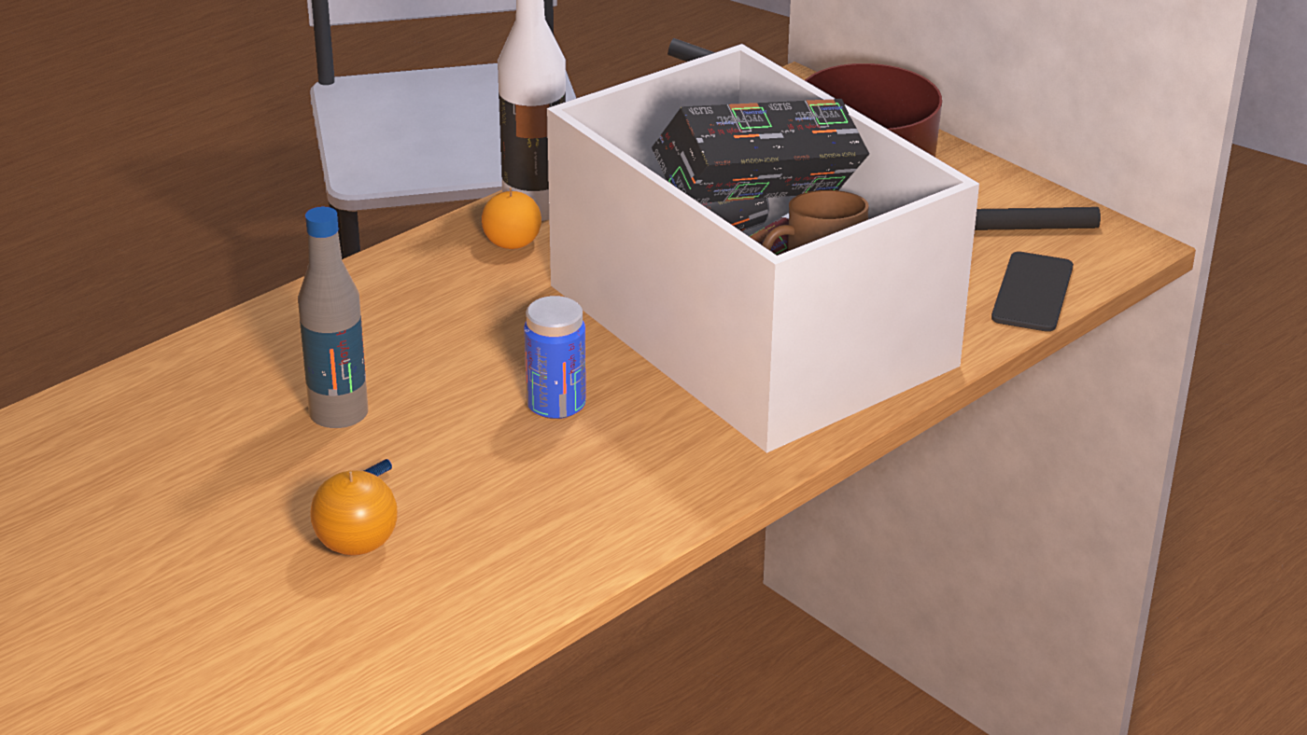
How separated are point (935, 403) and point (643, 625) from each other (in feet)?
3.81

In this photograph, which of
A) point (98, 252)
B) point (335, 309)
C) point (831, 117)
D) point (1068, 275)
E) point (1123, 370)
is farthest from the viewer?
point (98, 252)

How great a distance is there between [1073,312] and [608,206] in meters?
0.53

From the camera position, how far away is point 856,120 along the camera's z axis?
7.599ft

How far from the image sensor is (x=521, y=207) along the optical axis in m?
2.48

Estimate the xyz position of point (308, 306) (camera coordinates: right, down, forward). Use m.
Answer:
(-0.335, -0.059, 2.155)

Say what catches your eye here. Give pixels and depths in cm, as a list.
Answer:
- jar [555, 357]: 219.7 cm
- box [760, 149]: 223.2 cm

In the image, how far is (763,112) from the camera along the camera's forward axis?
2.27 m

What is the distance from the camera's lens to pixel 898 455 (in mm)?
3064

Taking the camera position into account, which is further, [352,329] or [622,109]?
[622,109]

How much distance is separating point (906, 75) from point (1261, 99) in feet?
6.75

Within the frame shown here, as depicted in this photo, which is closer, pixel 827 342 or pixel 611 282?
pixel 827 342

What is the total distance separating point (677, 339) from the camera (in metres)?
2.27

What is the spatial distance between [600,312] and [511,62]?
0.31 metres

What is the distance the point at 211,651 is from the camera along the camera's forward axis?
1955mm

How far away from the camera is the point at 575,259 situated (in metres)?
2.39

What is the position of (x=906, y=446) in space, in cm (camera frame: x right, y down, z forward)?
(34.7, 10.8, 304.3)

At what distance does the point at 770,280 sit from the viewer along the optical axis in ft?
6.87
